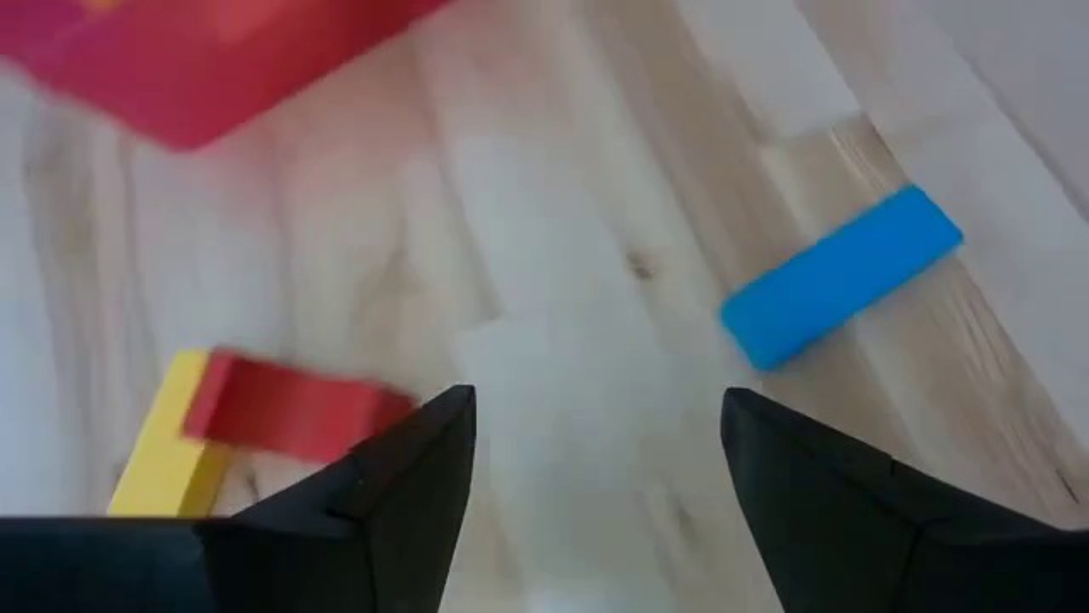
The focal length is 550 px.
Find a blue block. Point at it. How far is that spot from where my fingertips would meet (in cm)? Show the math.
Where the fingertips would meet: pixel (600, 408), depth ≈ 11.0 cm
Blue block: pixel (838, 278), depth ≈ 17.2 cm
Ahead = object depth - fingertip depth = 17.2 - 11.0 = 6.2 cm
Right of the fingertips ≈ 8.1 cm
Down from the fingertips ≈ -3.0 cm
Straight-line distance = √(ahead² + right² + down²) = √(6.2² + 8.1² + (-3.0)²) = 10.6 cm
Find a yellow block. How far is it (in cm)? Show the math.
Location: (167, 487)
Edges: (144, 427), (228, 463)
Size in the image = √((228 - 144)² + (463 - 427)²) = 91 px
Actual size ≈ 3.0 cm
Depth = focal length · actual size / size in the image = 550 · 3.0 / 91 = 18.1 cm
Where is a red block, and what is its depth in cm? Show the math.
Location: (269, 407)
Edges: (291, 454), (308, 373)
Size in the image = √((308 - 291)² + (454 - 373)²) = 83 px
Actual size ≈ 2.7 cm
Depth = focal length · actual size / size in the image = 550 · 2.7 / 83 = 17.9 cm
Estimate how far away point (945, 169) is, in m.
0.194
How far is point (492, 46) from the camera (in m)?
0.233
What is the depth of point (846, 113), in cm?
20.4
